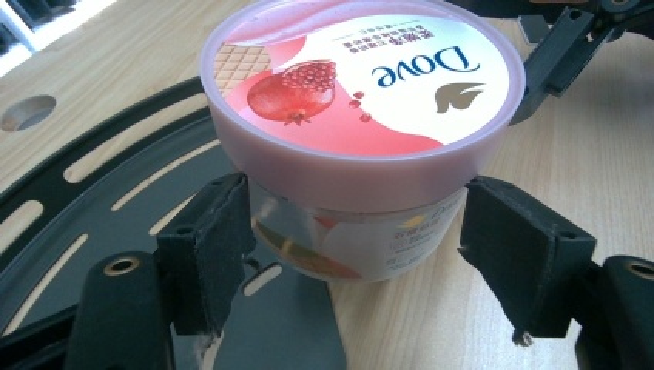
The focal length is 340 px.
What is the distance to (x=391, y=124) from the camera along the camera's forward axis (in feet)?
0.246

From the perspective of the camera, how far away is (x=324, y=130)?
0.075 metres

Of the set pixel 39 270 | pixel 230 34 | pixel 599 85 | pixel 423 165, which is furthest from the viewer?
pixel 599 85

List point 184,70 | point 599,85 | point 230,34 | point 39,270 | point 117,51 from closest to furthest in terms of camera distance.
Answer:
point 230,34
point 39,270
point 599,85
point 184,70
point 117,51

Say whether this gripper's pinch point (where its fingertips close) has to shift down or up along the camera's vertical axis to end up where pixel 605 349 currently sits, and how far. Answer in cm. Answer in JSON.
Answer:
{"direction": "down", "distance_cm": 2.1}

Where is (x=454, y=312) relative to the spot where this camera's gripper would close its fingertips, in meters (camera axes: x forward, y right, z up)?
(0.060, 0.056, -0.059)

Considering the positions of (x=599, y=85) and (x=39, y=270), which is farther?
(x=599, y=85)

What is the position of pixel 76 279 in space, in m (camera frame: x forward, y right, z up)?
(0.203, -0.154, -0.058)

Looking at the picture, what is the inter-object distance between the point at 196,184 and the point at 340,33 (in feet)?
0.582

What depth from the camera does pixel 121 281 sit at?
0.201ft

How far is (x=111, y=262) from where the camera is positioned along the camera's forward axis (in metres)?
0.066

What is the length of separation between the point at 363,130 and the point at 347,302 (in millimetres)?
131

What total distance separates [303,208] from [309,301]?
0.113m

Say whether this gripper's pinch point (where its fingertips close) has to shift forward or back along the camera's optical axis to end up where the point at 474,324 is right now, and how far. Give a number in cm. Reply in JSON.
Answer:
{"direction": "forward", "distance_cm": 5.5}

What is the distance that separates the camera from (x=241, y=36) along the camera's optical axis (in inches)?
3.76

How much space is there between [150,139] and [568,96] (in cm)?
32.5

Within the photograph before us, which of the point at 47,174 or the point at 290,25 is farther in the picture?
the point at 47,174

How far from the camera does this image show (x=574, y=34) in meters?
0.106

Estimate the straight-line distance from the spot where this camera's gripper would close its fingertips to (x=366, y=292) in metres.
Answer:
0.087

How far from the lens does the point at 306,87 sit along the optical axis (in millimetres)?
83

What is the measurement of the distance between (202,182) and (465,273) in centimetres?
18.1

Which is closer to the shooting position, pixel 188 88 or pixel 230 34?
pixel 230 34

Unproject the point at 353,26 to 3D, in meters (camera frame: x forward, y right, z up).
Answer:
(0.097, 0.008, 0.046)

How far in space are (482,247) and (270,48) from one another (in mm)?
76

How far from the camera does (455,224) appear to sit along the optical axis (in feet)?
0.664

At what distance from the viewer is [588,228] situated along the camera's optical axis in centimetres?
19.3

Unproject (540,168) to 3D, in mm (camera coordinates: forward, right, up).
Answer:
(220, 141, 11)
